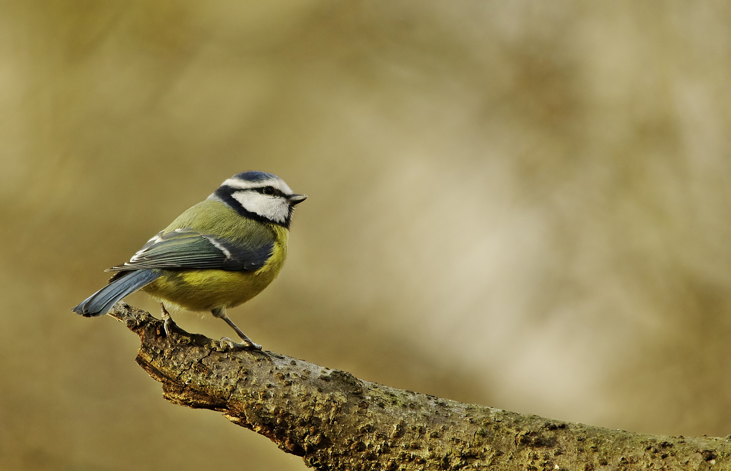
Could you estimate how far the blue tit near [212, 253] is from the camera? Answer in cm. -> 28.9
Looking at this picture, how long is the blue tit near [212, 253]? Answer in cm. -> 10.5
